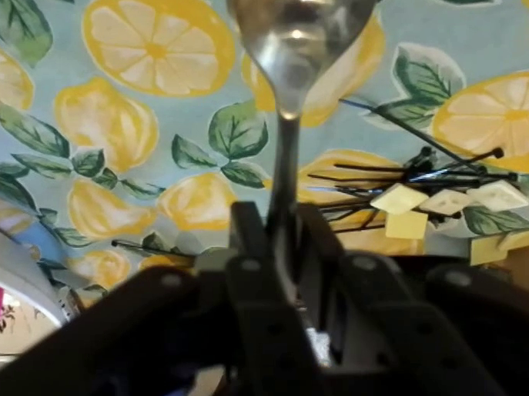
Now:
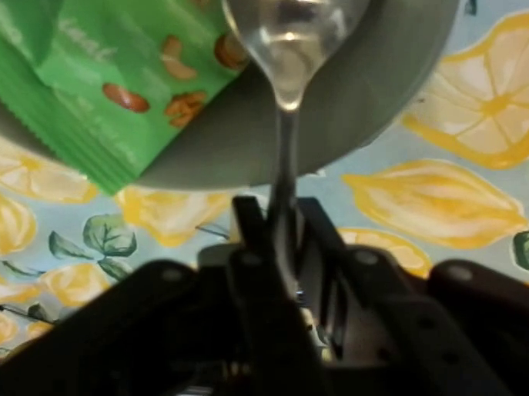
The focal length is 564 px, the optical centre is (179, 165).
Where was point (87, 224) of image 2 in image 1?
[213, 120]
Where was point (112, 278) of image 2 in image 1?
[238, 186]
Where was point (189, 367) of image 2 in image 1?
on the gripper
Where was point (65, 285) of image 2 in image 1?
[184, 205]
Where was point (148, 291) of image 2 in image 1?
on the gripper
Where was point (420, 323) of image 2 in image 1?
on the gripper
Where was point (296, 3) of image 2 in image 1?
moved
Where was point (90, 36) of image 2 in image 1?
out of view
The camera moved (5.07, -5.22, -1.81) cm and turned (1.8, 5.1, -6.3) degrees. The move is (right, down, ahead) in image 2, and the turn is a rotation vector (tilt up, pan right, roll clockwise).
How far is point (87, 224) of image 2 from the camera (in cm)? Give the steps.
In image 1: (213, 120)
Lens distortion: small
Without the rotation = (213, 120) rotated by (-1.8, -5.1, 6.3) degrees = (167, 139)
Disparity in y = 139 - 224 = -85 px
Pixels from centre = 139 - 165 = -26 px
Depth = (focal length * move down - pixels from centre * move ahead) / disparity = (564 * (-5.22) - (-26) * (-1.81)) / (-85) = (-2944.08 - 47.06) / (-85) = -2991.14 / (-85) = 35.2 cm
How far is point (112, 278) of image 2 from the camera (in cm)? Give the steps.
In image 1: (238, 186)
Lens distortion: small
Without the rotation = (238, 186) rotated by (-1.8, -5.1, 6.3) degrees = (184, 207)
Disparity in x = 184 - 112 = 72 px
Pixels from centre = 184 - 179 = 5 px
Depth = (focal length * move right - pixels from centre * move ahead) / disparity = (564 * 5.07 - 5 * (-1.81)) / 72 = (2859.48 - (-9.05)) / 72 = 2868.53 / 72 = 39.8 cm
